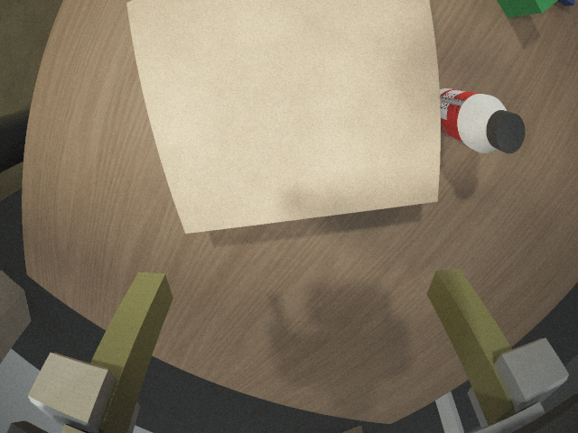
**Can you tell me the distance from the gripper's fingers to pixel <253, 207>? Answer in centimetres. Leave out the unit.**
13.5

**my fingertips and pixel <478, 107>: how far apart? Answer in centimetres. Leave out the unit.**
18.3

**Robot self-check: advance 4cm in gripper direction; still short of the bottle?**
yep

**gripper has to go left to reach the bottle?**
nope

**The box @ <290, 105> vs pixel <186, 268>, closer to tool tip?**
box @ <290, 105>

